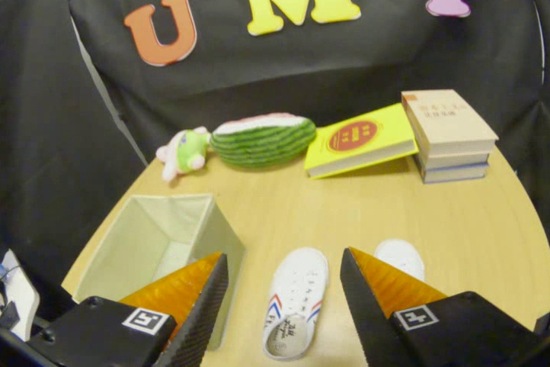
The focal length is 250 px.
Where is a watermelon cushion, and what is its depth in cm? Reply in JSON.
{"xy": [263, 139], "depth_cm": 62.2}
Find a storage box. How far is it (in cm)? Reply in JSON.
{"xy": [161, 242], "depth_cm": 48.1}
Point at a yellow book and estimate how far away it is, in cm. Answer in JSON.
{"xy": [360, 140], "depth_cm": 57.2}
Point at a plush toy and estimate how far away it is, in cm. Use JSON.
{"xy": [183, 152], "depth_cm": 71.2}
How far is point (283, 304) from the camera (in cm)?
30.6
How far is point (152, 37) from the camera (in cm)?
78.0
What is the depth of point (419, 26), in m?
0.592
